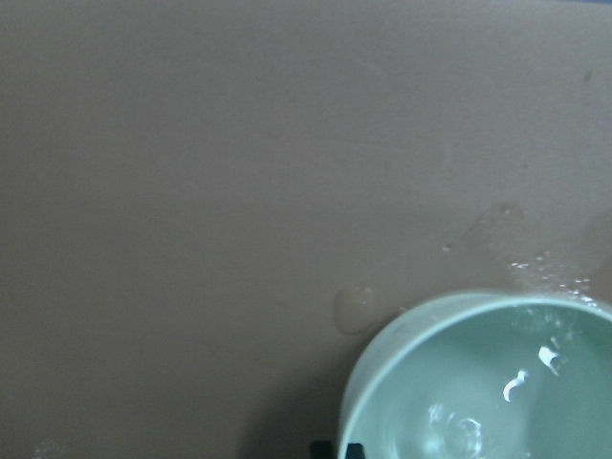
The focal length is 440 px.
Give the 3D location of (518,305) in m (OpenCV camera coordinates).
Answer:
(0.082, 0.028, 0.171)

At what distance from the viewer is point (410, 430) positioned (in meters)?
0.175

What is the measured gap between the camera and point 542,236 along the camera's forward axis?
172mm

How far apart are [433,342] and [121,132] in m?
0.139

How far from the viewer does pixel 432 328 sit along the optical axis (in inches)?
6.61

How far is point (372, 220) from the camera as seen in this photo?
0.167 m

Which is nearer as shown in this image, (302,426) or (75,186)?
(75,186)

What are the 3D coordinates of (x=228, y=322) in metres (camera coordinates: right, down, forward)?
(-0.030, 0.035, 0.170)

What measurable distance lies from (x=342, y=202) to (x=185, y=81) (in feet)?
0.230

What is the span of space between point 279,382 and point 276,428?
0.065ft

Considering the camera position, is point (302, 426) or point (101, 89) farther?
point (302, 426)

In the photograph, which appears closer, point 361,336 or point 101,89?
point 101,89

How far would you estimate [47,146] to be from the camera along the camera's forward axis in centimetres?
15.6

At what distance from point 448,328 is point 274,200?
8.2 cm

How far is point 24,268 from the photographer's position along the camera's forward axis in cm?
16.2

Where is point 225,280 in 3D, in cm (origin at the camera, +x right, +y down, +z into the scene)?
(-3.1, 1.8, 16.7)

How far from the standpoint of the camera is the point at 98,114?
0.509ft

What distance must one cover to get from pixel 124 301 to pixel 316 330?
7.3 centimetres

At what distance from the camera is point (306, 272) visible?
169 mm

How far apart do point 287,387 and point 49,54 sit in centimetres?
14.8

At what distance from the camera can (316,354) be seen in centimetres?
17.4
